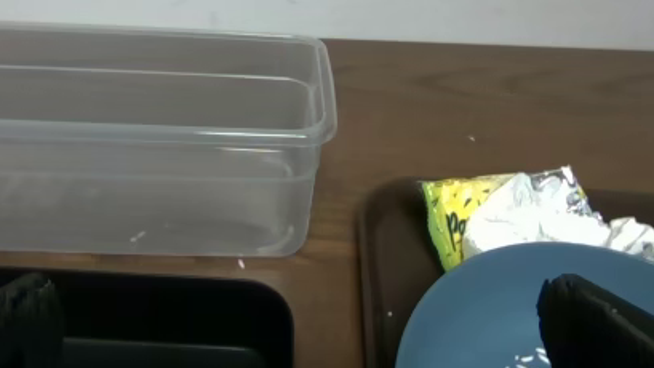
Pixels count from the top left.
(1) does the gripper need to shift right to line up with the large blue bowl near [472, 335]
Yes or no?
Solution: Yes
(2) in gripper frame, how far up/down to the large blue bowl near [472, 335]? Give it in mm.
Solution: It's 137 mm down.
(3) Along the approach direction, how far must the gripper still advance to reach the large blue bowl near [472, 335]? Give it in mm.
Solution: 113 mm from the fingertips.
